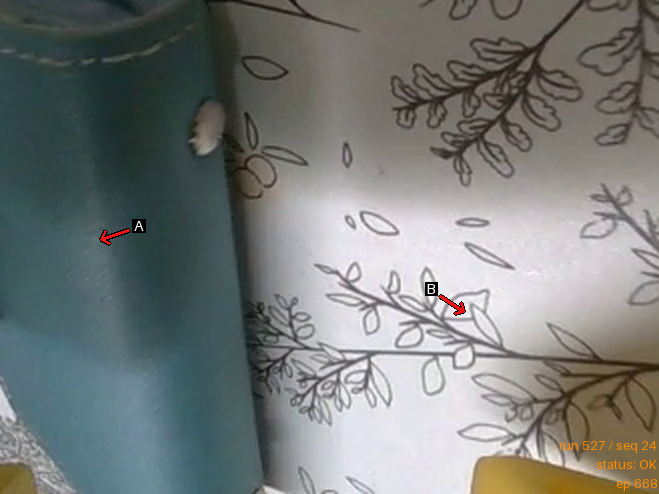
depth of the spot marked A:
3.5 in.
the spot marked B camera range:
3.9 in.
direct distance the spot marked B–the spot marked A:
1.7 in.
